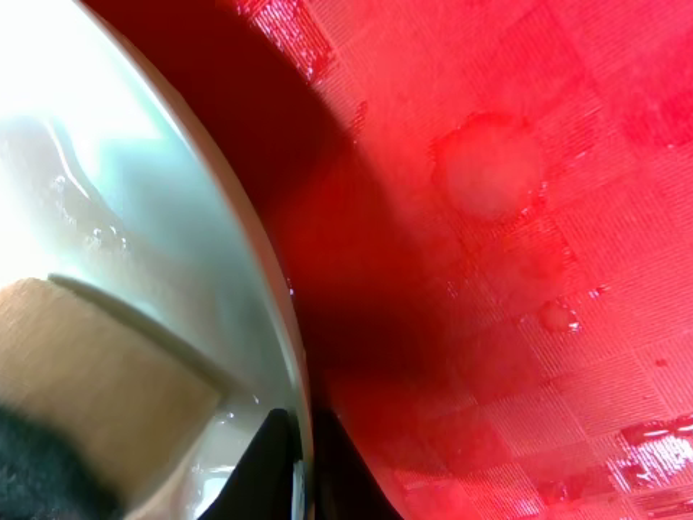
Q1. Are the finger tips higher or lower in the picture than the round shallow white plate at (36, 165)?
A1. lower

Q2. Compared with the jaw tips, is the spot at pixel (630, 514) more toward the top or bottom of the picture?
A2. bottom

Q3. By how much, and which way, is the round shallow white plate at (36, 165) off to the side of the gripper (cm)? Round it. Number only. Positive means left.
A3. 6

